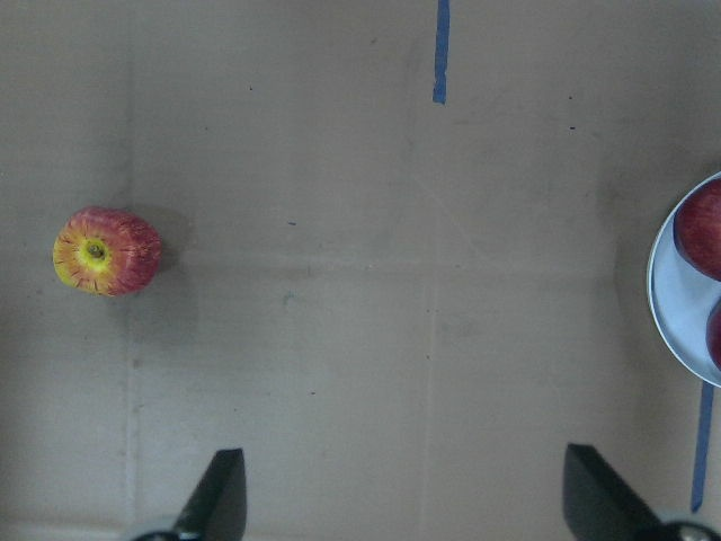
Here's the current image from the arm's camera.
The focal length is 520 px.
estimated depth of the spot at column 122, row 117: 423 mm
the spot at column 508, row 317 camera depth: 433 mm
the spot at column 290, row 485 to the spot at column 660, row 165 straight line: 405 mm
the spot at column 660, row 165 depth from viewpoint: 422 mm
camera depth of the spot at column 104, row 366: 439 mm
